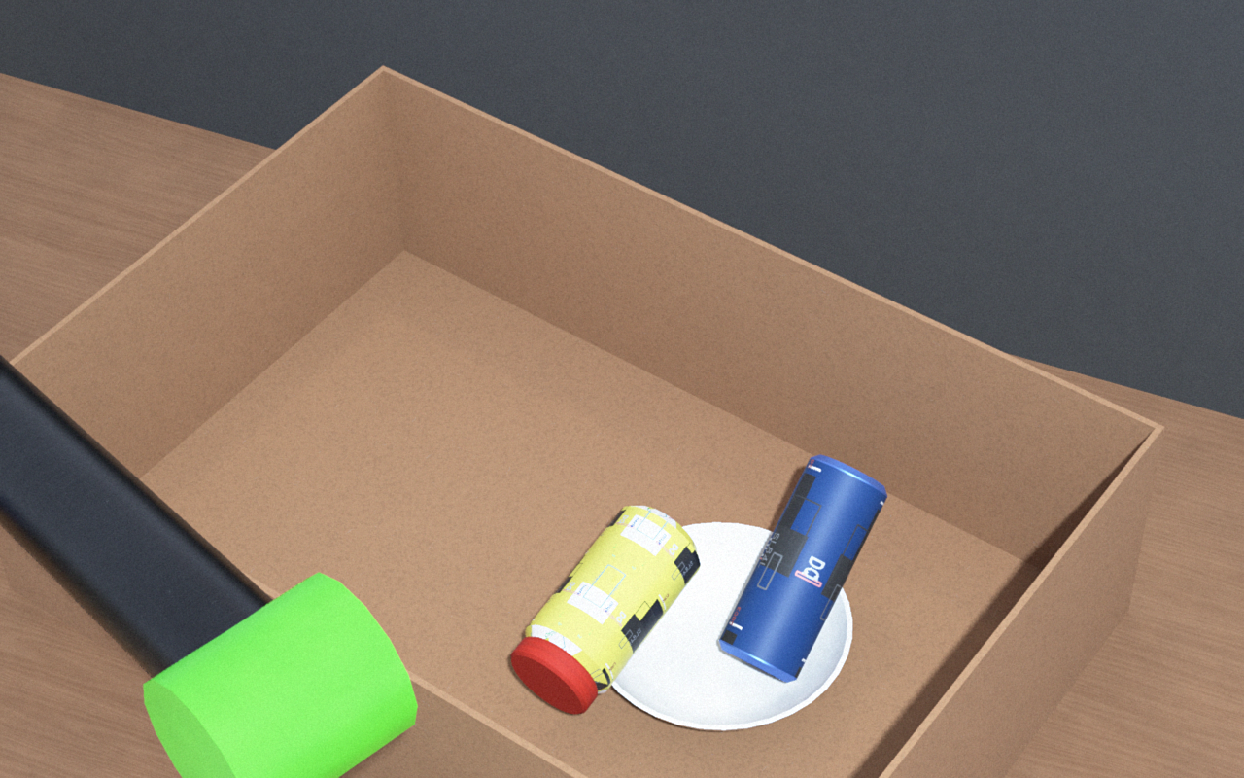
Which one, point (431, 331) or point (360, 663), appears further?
point (431, 331)

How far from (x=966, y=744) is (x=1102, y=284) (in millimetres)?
715

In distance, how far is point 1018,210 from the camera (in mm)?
1979

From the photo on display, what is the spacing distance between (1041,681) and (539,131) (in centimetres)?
85.9

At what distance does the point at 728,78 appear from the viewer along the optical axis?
2.01 metres

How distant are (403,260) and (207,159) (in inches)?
7.89

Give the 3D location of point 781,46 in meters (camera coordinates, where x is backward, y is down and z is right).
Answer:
(-1.964, -0.274, 0.128)

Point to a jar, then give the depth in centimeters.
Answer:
[605, 608], 144.4 centimeters

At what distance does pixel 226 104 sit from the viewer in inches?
90.02

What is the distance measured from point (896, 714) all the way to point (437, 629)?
0.965 feet

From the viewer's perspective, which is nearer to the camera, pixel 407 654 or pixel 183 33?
pixel 407 654

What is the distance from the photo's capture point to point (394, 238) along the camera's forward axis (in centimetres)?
179.2

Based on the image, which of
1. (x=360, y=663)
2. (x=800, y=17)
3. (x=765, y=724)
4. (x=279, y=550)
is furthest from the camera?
(x=800, y=17)

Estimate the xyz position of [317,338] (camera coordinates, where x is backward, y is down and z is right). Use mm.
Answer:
(-1746, -36, -217)

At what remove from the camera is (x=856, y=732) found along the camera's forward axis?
4.905 feet

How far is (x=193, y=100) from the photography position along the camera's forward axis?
7.553 ft

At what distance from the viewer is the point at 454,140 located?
1690 mm

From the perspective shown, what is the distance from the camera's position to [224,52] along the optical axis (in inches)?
88.17
